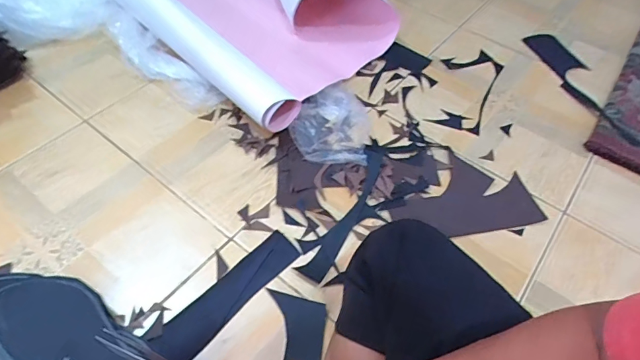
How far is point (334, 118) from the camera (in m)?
0.76
